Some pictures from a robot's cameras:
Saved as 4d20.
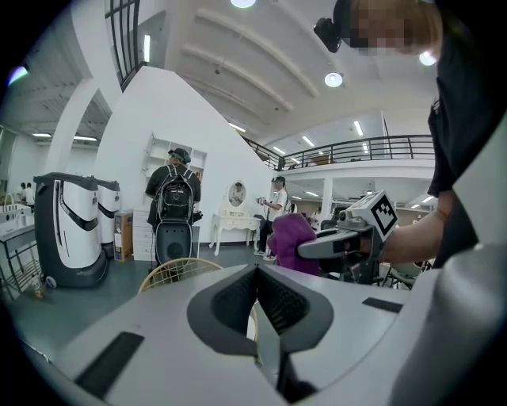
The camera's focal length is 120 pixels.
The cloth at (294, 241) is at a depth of 0.19 meters.
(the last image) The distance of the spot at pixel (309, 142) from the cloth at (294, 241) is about 7.49 meters.
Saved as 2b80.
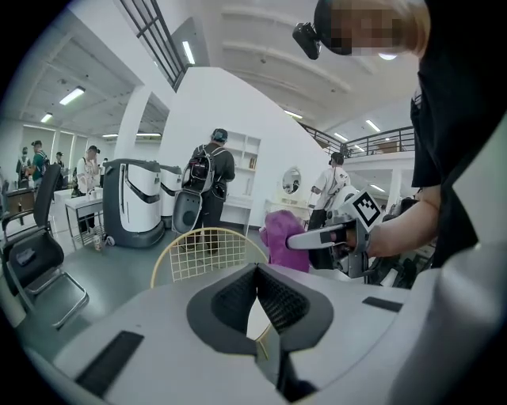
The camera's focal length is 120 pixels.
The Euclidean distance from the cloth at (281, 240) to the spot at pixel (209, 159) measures 1.22 meters.
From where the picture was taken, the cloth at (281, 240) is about 0.21 meters away.
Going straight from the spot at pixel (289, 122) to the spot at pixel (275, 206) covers 1.88 meters.
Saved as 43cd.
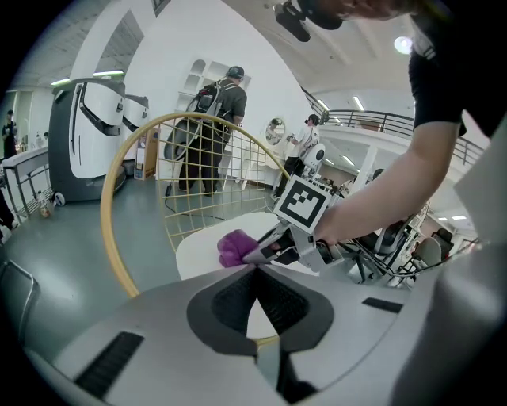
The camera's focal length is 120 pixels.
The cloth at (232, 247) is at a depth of 0.23 meters.
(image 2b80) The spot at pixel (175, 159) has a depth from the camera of 2.09 meters.
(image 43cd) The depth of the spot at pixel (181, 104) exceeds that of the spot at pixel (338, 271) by 0.28 meters.
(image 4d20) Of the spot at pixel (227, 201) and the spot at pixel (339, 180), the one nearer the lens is the spot at pixel (227, 201).
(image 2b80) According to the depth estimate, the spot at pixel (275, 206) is 2.17 meters from the camera.
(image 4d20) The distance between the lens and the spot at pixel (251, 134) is 6.64 meters.
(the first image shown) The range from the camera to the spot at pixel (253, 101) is 4.70 meters.
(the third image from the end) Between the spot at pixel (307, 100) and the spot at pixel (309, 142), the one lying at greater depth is the spot at pixel (309, 142).
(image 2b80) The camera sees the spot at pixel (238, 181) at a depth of 2.32 meters.
